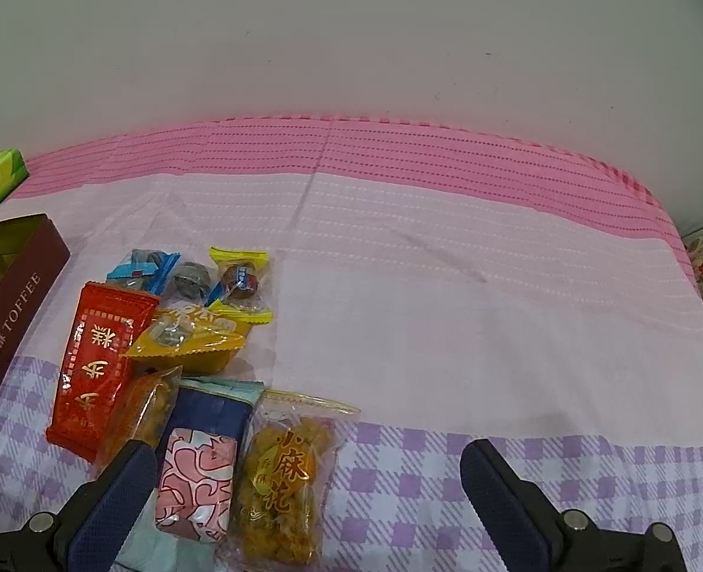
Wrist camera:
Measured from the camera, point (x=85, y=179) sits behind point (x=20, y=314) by 171 mm.
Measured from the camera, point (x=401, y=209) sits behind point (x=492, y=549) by 185 mm.
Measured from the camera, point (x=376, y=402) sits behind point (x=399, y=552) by 56 mm.
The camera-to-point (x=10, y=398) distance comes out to 168 mm.
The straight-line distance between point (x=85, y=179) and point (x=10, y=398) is 324 mm.
